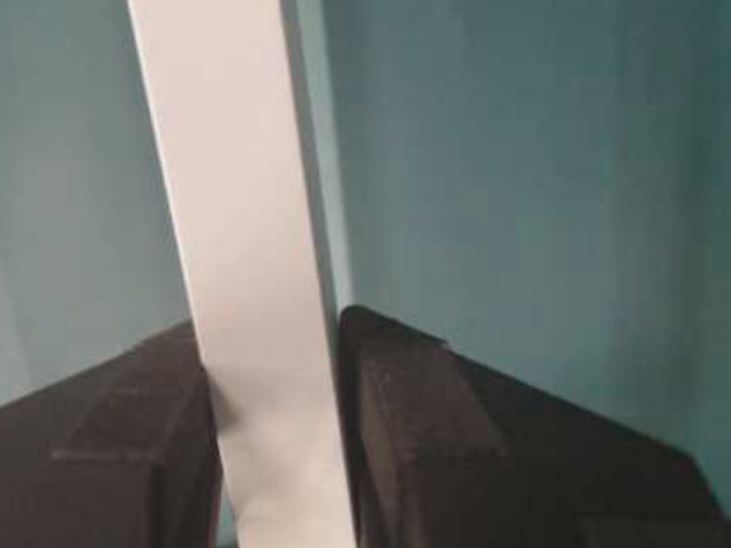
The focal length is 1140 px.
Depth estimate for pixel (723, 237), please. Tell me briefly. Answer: Pixel (723, 237) sits 46.6 cm from the camera.
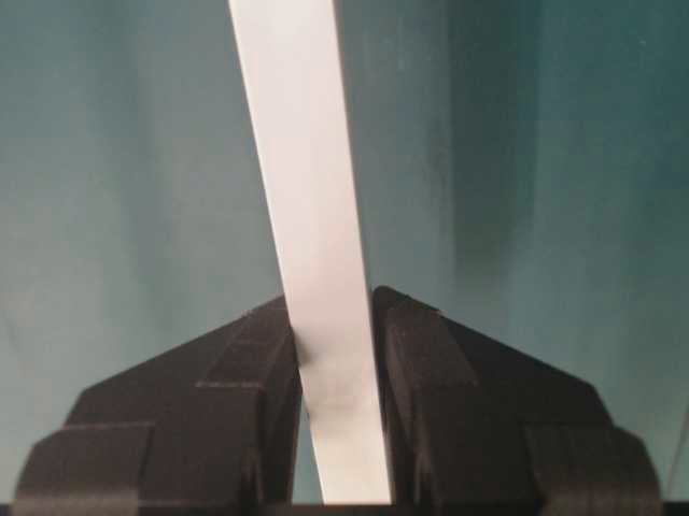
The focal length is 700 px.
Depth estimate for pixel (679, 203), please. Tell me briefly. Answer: Pixel (679, 203) sits 27.6 cm from the camera.
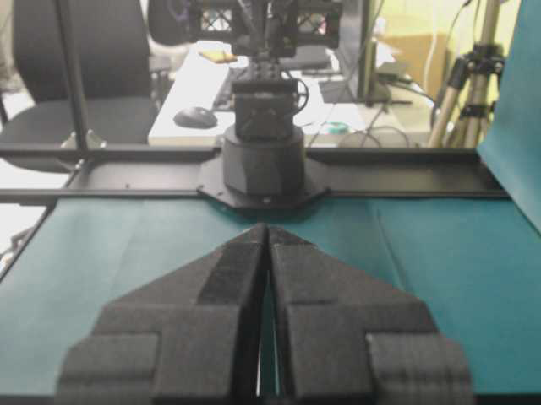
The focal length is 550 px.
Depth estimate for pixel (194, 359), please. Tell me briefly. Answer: Pixel (194, 359) sits 7.8 cm from the camera.
